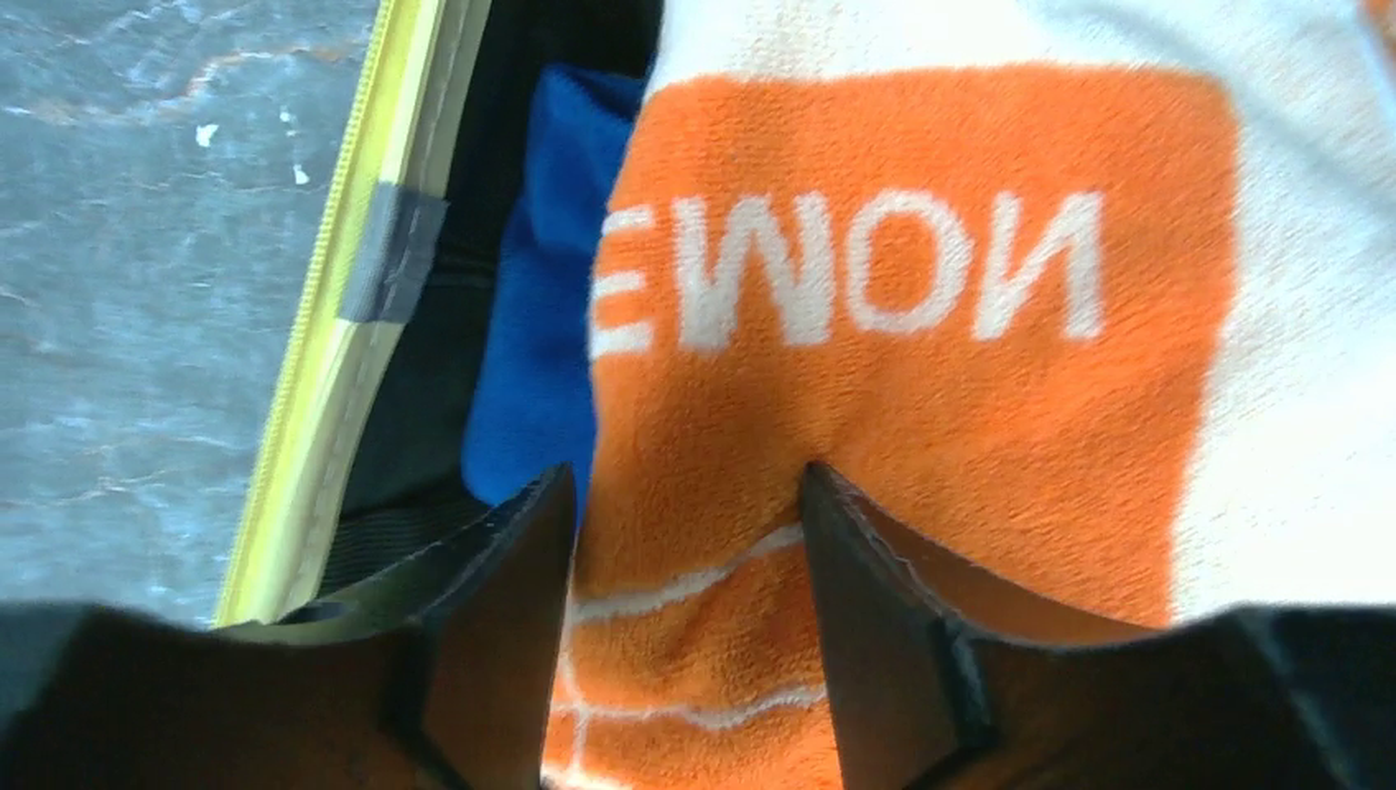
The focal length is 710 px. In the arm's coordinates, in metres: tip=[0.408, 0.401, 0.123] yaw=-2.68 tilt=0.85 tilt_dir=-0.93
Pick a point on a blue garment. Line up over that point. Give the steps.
Blue garment: at (530, 428)
Spot straight below the gripper: (686, 477)
Offset right in the image ≈ -0.051 m
Offset up in the image ≈ 0.005 m
Image right, in the arm's axes = (cos(yaw), sin(yaw)) = (cos(-2.68), sin(-2.68)) = (-0.895, -0.445)
Image up, in the arm's axes = (-sin(yaw), cos(yaw)) = (0.445, -0.895)
Move = offset right × image right + offset up × image up = -0.051 × (-0.895, -0.445) + 0.005 × (0.445, -0.895) = (0.048, 0.018) m
New position = tip + move = (0.408, 0.401) + (0.048, 0.018) = (0.456, 0.419) m
Length of the move = √(0.048² + 0.018²) = 0.051 m
Lined up before moving (within 0.02 m)? 0.051 ≥ 0.02, so no
